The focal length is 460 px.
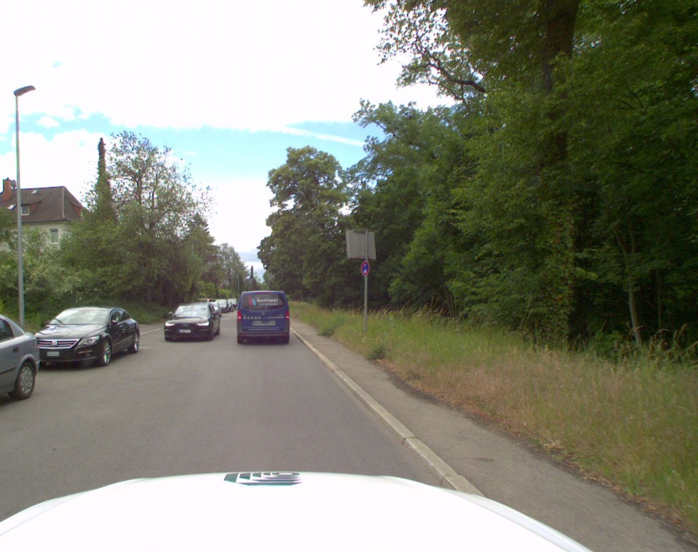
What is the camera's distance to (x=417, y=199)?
3556 cm

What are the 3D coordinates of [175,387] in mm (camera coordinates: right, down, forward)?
(-3056, 1932, 7624)

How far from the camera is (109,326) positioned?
1052cm

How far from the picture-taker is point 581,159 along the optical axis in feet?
29.2

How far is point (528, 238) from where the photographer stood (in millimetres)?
9390

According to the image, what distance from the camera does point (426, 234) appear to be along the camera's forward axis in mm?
31066

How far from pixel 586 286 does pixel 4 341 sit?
18125 millimetres

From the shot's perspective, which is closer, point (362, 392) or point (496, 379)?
point (496, 379)

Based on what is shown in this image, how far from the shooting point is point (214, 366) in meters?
10.2

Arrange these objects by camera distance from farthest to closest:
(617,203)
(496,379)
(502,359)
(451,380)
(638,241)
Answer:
(638,241) > (617,203) > (502,359) > (451,380) > (496,379)

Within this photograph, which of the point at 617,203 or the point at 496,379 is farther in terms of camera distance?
the point at 617,203

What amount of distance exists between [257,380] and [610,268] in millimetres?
12099

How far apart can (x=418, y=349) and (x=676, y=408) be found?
5.66 meters

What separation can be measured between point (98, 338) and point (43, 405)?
3910 millimetres

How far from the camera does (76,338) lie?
925 cm

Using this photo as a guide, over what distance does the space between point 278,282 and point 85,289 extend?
93.9 feet

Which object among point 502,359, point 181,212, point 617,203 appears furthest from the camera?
point 181,212

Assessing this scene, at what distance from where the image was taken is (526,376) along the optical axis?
6138mm

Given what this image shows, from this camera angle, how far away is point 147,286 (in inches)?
1250

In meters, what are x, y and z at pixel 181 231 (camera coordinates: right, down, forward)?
(-13.74, -3.65, 35.84)

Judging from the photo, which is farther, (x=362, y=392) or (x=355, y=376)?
(x=355, y=376)

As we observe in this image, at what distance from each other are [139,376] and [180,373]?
2.71 ft

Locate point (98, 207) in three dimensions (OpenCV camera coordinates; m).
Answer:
(-18.60, -5.11, 31.62)
